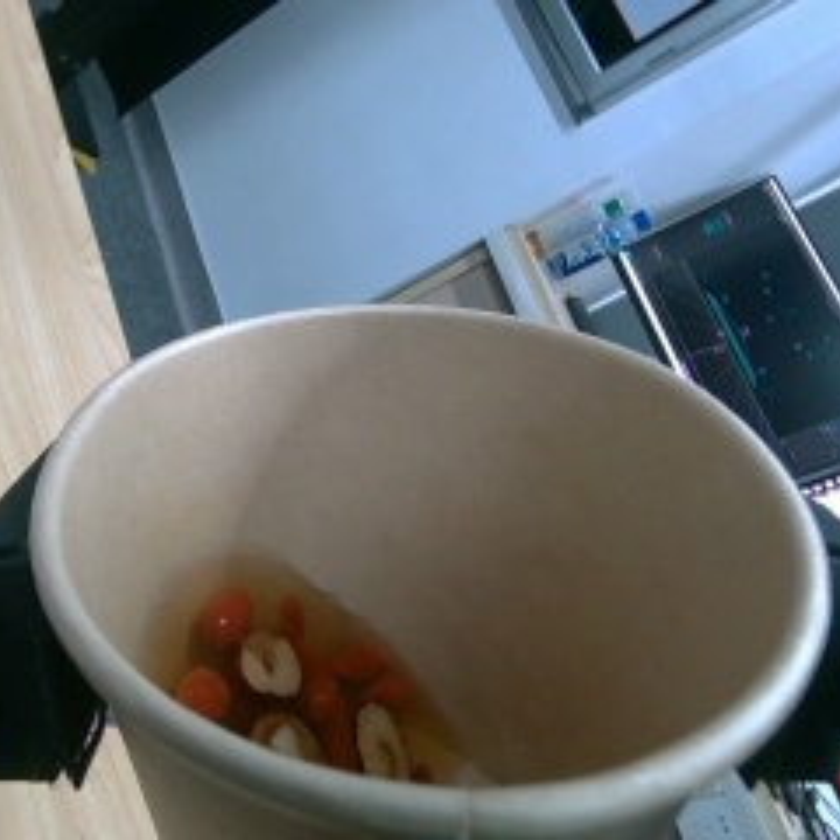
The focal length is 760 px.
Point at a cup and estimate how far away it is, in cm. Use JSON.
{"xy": [526, 502], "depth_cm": 10.6}
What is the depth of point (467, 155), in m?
1.446
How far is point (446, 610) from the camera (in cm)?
12.1
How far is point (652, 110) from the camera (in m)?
1.295
